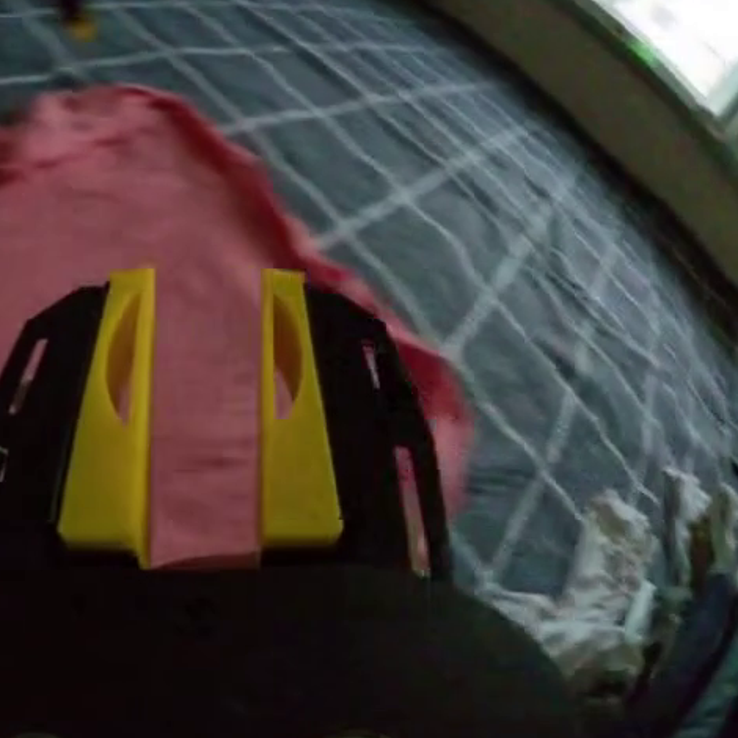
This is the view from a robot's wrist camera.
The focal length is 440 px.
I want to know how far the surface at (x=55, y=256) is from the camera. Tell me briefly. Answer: The depth is 10.7 inches.
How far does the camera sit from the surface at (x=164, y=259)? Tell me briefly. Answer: Close to 13.1 inches.
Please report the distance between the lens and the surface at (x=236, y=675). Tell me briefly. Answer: Close to 1.8 inches.
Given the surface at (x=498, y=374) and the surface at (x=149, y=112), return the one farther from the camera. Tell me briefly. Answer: The surface at (x=498, y=374) is the more distant one.
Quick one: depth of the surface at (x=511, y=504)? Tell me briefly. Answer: Depth: 18.4 inches.
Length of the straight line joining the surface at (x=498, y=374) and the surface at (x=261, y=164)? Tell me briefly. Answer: It's about 14.9 inches.
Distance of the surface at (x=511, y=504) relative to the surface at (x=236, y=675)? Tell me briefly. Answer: My estimate is 18.4 inches.
